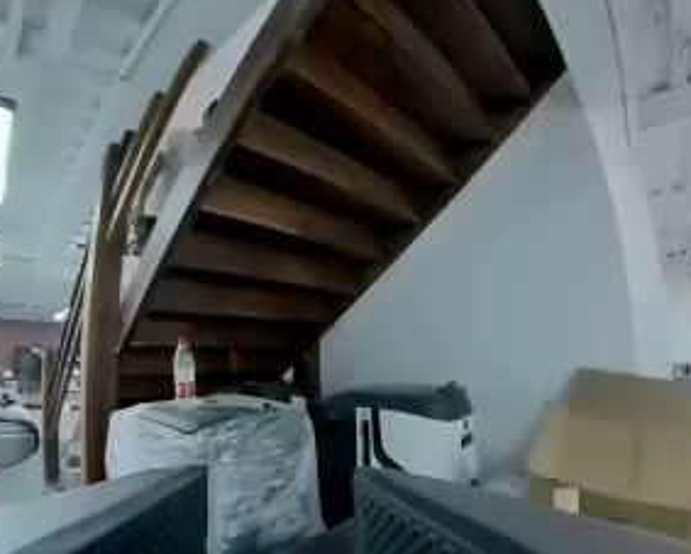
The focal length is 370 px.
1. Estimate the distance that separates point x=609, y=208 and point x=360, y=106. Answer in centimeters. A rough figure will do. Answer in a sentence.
Between point x=609, y=208 and point x=360, y=106, the distance is 119 cm.
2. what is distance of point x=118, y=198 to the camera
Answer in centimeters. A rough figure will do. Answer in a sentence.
The depth of point x=118, y=198 is 148 cm.
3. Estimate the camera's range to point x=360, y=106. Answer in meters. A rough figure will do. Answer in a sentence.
Along the camera's viewing axis, point x=360, y=106 is 1.24 m out.
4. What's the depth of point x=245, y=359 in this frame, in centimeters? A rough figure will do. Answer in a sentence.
Seen from the camera, point x=245, y=359 lies at a depth of 211 cm.
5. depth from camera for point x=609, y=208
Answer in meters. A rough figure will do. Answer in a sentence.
From the viewpoint of this photo, point x=609, y=208 is 1.50 m away.
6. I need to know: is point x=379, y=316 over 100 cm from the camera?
Yes.
